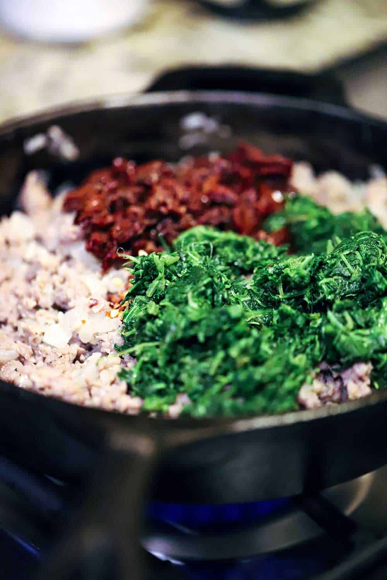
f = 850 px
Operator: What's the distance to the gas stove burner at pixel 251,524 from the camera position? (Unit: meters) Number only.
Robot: 0.360
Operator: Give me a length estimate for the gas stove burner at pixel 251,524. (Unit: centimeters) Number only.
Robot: 9.5
